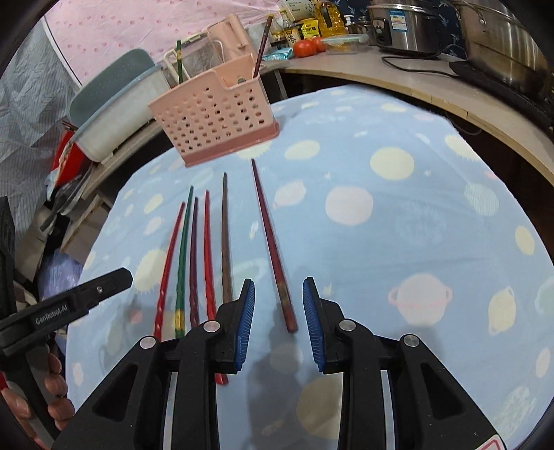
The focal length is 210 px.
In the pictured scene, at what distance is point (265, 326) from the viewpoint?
6.03 inches

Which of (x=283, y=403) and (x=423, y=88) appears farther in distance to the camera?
(x=423, y=88)

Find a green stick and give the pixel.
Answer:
[179, 61]

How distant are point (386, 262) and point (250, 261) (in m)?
0.118

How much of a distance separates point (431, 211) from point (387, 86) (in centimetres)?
31.1

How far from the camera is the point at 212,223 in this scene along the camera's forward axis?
0.243 metres

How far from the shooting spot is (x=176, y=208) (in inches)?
11.53

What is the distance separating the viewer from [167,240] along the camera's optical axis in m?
0.256

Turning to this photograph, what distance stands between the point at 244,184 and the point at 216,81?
16.3 cm

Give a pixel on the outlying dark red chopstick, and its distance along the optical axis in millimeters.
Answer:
(272, 248), 193 millimeters

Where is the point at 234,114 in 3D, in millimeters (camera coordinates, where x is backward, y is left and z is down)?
(-293, 69, -184)

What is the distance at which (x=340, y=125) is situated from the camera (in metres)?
0.288

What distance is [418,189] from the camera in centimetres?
18.0

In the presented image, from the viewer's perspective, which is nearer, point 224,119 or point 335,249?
point 335,249

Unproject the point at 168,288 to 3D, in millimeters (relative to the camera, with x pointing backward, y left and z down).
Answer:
(-207, 121, 61)

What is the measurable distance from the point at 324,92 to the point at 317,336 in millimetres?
508

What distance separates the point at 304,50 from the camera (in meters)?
0.587

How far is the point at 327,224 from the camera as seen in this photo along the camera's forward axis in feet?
0.632

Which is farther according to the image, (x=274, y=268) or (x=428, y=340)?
(x=274, y=268)
